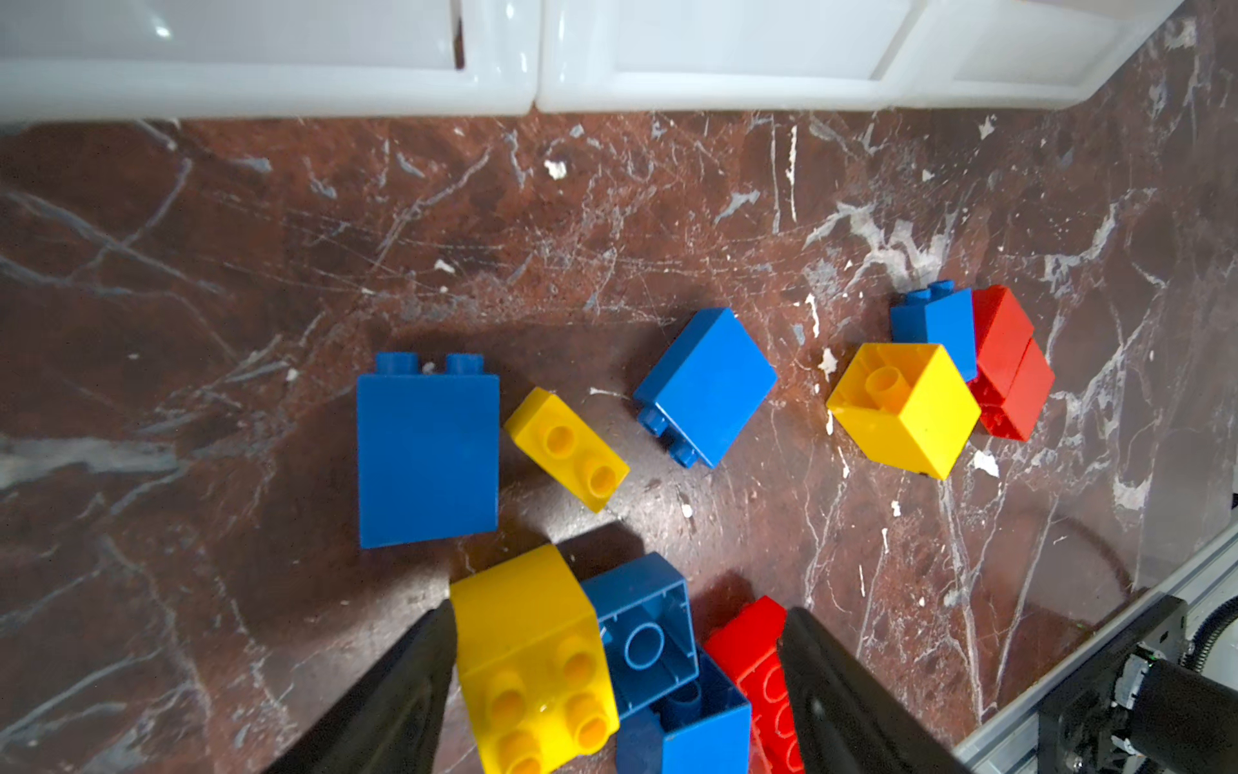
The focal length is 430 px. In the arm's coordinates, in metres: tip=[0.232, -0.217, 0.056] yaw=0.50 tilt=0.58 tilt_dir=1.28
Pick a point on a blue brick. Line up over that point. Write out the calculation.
Blue brick: at (638, 595)
Where the gripper would land: (595, 602)
Offset right in the picture ≈ 0.019 m
Offset up in the picture ≈ -0.008 m
Picture right, in the arm's axes = (cos(yaw), sin(yaw)) = (cos(0.50), sin(0.50)) = (0.878, 0.479)
Picture up, in the arm's axes = (-sin(yaw), cos(yaw)) = (-0.479, 0.878)
Move = offset right × picture right + offset up × picture up = 0.019 × (0.878, 0.479) + (-0.008) × (-0.479, 0.878) = (0.021, 0.002) m
Target = tip + move = (0.232, -0.217) + (0.021, 0.002) = (0.253, -0.215) m
Distance to move = √(0.021² + 0.002²) = 0.021 m
Lined up before moving (within 0.02 m)? 0.021 ≥ 0.02, so no
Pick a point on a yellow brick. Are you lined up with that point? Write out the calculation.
Yellow brick: at (530, 656)
Where the gripper would land: (595, 602)
Offset right in the picture ≈ -0.017 m
Offset up in the picture ≈ -0.004 m
Picture right, in the arm's axes = (cos(yaw), sin(yaw)) = (cos(0.50), sin(0.50)) = (0.878, 0.479)
Picture up, in the arm's axes = (-sin(yaw), cos(yaw)) = (-0.479, 0.878)
Move = offset right × picture right + offset up × picture up = -0.017 × (0.878, 0.479) + (-0.004) × (-0.479, 0.878) = (-0.013, -0.012) m
Target = tip + move = (0.232, -0.217) + (-0.013, -0.012) = (0.219, -0.229) m
Distance to move = √((-0.013)² + (-0.012)²) = 0.018 m
Lined up (within 0.02 m)? 0.018 < 0.02, so yes
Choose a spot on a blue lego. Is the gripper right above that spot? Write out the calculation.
Blue lego: at (427, 417)
Where the gripper would land: (595, 602)
Offset right in the picture ≈ -0.036 m
Offset up in the picture ≈ 0.043 m
Picture right, in the arm's axes = (cos(yaw), sin(yaw)) = (cos(0.50), sin(0.50)) = (0.878, 0.479)
Picture up, in the arm's axes = (-sin(yaw), cos(yaw)) = (-0.479, 0.878)
Move = offset right × picture right + offset up × picture up = -0.036 × (0.878, 0.479) + 0.043 × (-0.479, 0.878) = (-0.052, 0.021) m
Target = tip + move = (0.232, -0.217) + (-0.052, 0.021) = (0.180, -0.196) m
Distance to move = √((-0.052)² + 0.021²) = 0.056 m
Lined up (within 0.02 m)? 0.056 ≥ 0.02, so no
